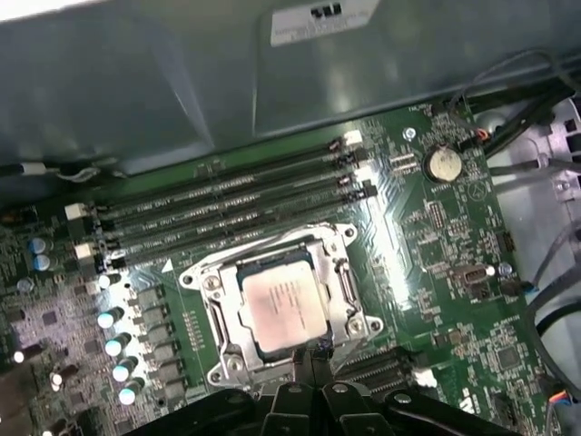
[request] Which is the more faraway one, the point at column 64, row 143 or the cpu at column 283, row 308?
[reply] The cpu at column 283, row 308.
[request] depth from camera for the point at column 565, row 203
A rough figure will do. Spell it out.
[reply] Twenty-four centimetres.
[request] How far away does the motherboard at column 436, row 273 sit from the point where this was shot? A rough figure will do. Spell it out.
[reply] Twenty-two centimetres.
[request] Along the viewing direction, how far away is the point at column 542, row 118? A rough figure will do. Spell it out.
[reply] Twenty-four centimetres.
